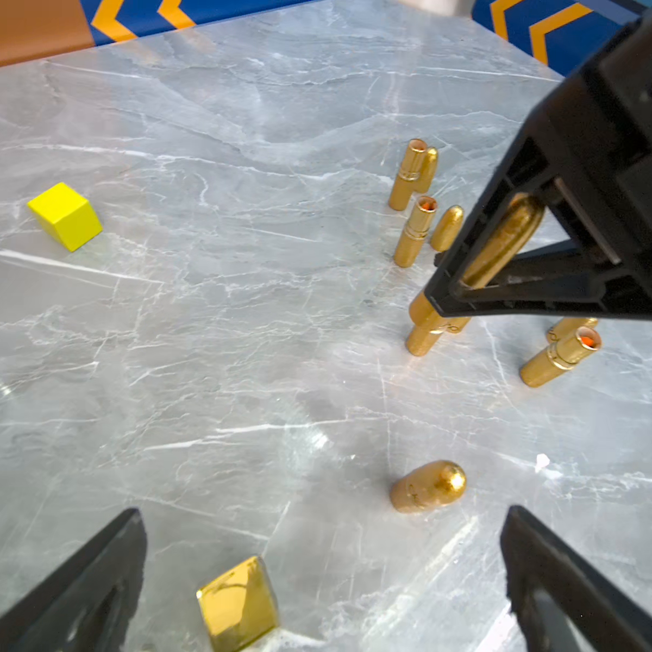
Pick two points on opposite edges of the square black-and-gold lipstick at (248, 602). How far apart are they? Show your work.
Physical size ≈ 2.6 cm
Opposite edges: (203, 617), (274, 595)
Apparent size = √((274 - 203)² + (617 - 595)²) = 74 px
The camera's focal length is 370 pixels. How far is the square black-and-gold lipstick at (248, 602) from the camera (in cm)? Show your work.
Distance from the camera = focal length · physical size / apparent size = 370 · 2.6 / 74 = 13.0 cm
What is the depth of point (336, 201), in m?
0.341
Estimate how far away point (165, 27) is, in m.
0.485
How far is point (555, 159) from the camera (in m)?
0.101
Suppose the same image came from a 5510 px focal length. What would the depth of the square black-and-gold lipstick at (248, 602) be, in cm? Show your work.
Distance from the camera = focal length · physical size / apparent size = 5510 · 2.6 / 74 = 193.6 cm
